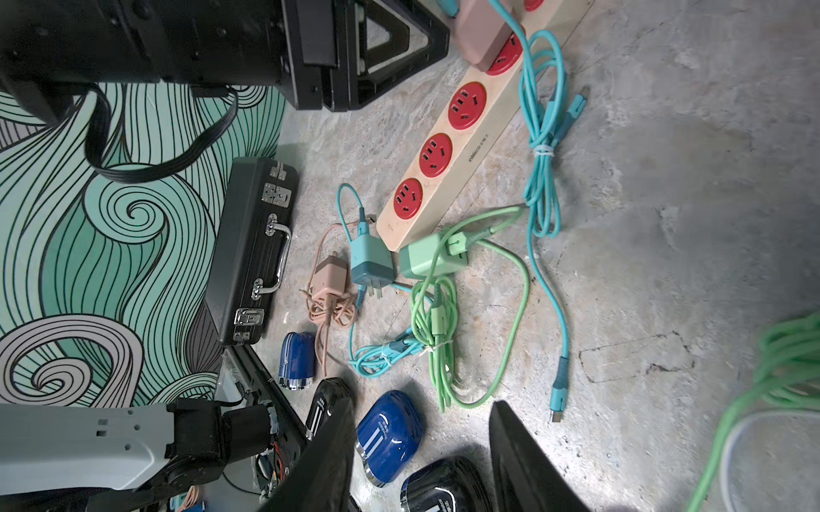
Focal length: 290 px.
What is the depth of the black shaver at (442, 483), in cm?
21.9
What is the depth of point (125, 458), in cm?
28.3
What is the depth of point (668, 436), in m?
0.156
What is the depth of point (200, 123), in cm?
55.5
